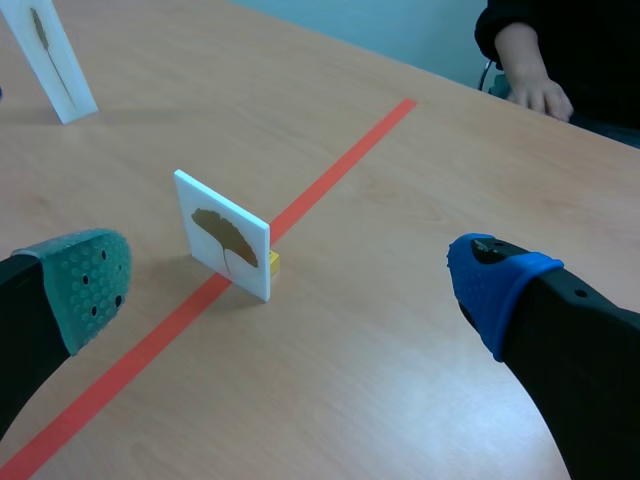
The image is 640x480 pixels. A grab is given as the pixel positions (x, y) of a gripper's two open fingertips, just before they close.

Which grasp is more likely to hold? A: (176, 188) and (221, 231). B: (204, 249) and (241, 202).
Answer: B

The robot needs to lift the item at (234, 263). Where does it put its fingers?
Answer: [[177, 234], [231, 193]]

